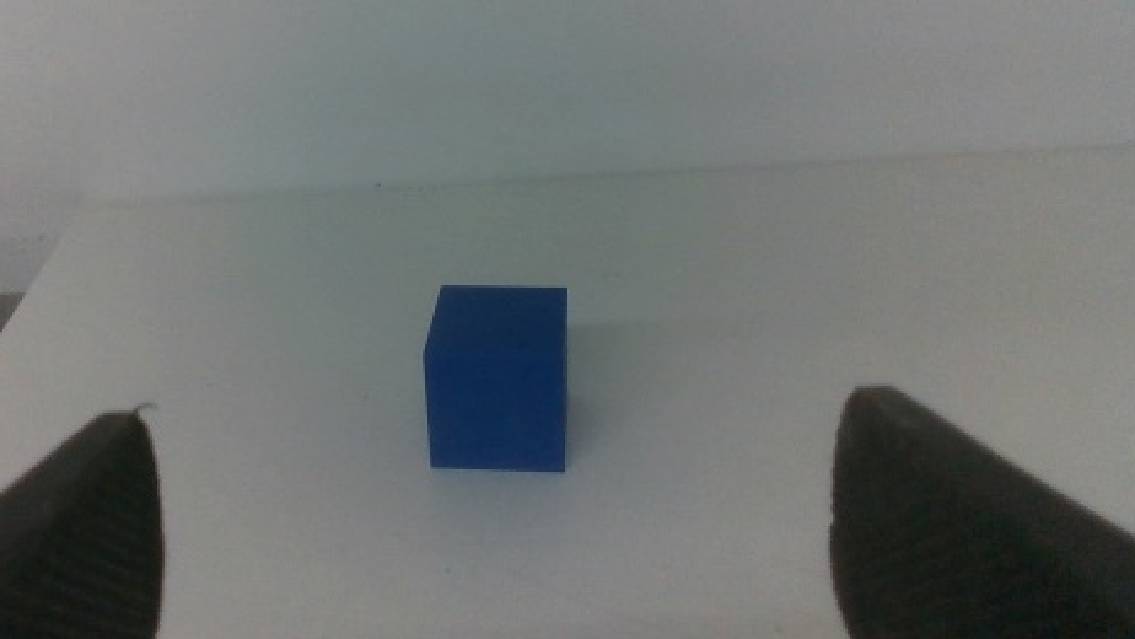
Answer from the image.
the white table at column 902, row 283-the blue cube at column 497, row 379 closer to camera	blue cube
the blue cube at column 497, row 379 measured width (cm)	5.0
